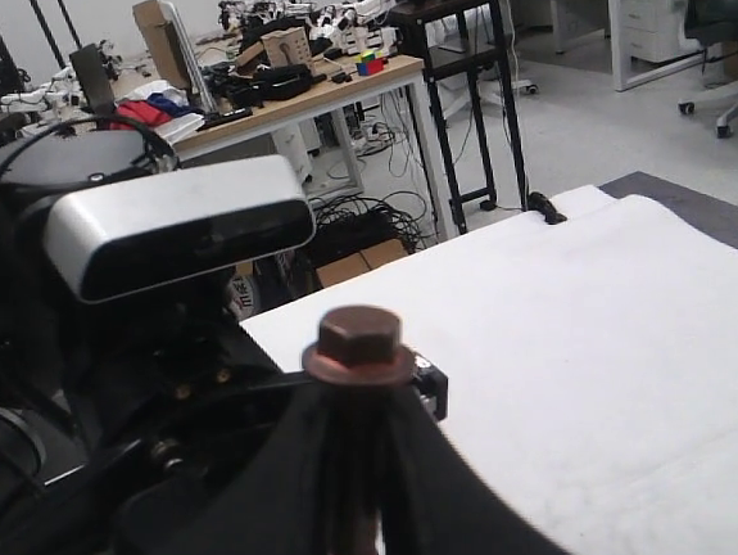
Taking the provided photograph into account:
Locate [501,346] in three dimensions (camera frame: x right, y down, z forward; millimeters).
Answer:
(120, 62, 574)

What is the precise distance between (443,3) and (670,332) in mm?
1610

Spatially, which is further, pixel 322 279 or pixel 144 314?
pixel 322 279

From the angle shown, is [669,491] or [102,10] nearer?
[669,491]

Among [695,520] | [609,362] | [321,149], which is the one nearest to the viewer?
[695,520]

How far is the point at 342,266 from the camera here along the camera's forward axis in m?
2.00

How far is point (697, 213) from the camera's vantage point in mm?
682

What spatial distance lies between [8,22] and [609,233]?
3648 millimetres

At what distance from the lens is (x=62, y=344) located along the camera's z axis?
0.712 feet

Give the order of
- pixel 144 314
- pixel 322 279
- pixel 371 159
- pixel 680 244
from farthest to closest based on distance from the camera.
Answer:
pixel 371 159 > pixel 322 279 > pixel 680 244 > pixel 144 314

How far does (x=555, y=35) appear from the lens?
4037 millimetres

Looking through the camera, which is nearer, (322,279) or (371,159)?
(322,279)

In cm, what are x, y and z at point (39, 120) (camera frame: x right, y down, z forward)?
(-110.5, -52.7, 209.1)

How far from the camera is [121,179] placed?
18.4 centimetres

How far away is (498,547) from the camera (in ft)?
0.23

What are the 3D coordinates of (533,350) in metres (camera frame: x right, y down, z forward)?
(0.144, 0.063, 0.557)

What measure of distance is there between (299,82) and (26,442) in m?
1.52

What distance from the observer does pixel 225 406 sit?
0.611 ft

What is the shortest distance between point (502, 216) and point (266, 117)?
107.8cm

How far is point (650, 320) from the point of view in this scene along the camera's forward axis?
55.1cm

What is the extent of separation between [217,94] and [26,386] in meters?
1.90

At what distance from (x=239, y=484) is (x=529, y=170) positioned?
2.79 m

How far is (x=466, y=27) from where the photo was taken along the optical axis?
2.09 m
